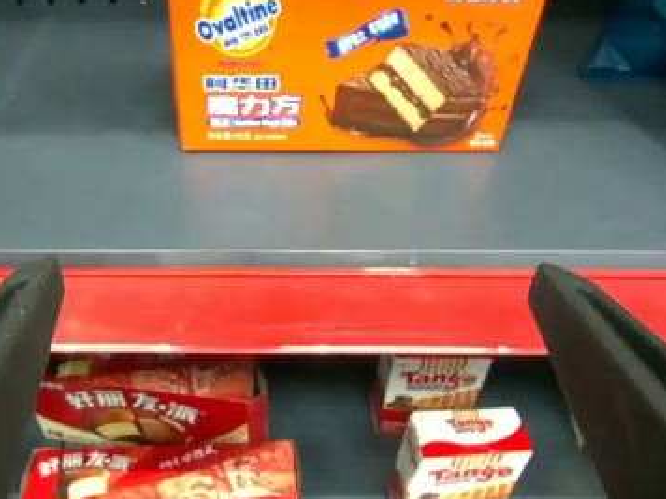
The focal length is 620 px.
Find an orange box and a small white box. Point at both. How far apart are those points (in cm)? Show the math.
Orange box: pixel (358, 55), depth ≈ 30.3 cm
Small white box: pixel (463, 466), depth ≈ 53.4 cm
Gap in the image plane ≈ 29.9 cm
Depth gap = 53.4 − 30.3 = 23.1 cm
Distance = √(gap in the image plane² + depth gap²) = √(29.9² + 23.1²) = 37.8 cm
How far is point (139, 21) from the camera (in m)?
0.50
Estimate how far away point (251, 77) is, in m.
0.31
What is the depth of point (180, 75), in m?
0.31
